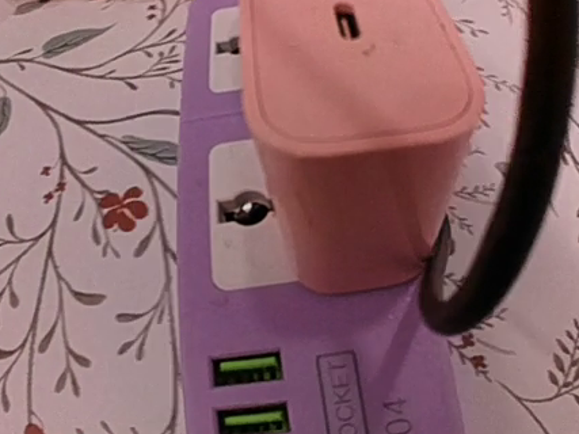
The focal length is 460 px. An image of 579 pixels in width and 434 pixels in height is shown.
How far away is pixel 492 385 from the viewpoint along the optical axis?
0.104 m

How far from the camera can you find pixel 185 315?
0.276 feet

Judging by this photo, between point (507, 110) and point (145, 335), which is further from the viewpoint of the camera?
point (507, 110)

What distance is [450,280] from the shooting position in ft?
0.385

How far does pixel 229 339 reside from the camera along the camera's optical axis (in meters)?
0.081

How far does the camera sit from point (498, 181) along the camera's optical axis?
0.434 ft

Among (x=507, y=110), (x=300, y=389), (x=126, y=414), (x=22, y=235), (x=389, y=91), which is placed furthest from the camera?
(x=507, y=110)

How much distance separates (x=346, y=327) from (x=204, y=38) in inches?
3.21

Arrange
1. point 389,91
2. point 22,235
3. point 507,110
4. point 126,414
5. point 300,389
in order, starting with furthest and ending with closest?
point 507,110, point 22,235, point 126,414, point 300,389, point 389,91

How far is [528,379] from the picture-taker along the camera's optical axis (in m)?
0.104

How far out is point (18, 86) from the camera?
156mm

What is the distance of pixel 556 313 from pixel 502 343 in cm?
2.0

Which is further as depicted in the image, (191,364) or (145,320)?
(145,320)

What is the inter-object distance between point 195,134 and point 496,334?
0.296ft

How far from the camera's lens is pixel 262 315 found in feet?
0.271

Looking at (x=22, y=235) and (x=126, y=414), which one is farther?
(x=22, y=235)

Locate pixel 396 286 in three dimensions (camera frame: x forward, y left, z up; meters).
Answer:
(0.082, -0.019, -0.013)

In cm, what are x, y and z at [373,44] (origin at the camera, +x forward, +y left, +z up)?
(5.7, -1.1, 2.3)

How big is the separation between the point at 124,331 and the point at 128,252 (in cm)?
2.2

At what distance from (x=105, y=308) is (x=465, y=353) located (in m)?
0.095

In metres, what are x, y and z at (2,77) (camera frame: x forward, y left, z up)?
(0.159, 0.118, 0.058)

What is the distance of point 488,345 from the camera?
0.109 metres

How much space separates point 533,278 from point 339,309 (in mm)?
70
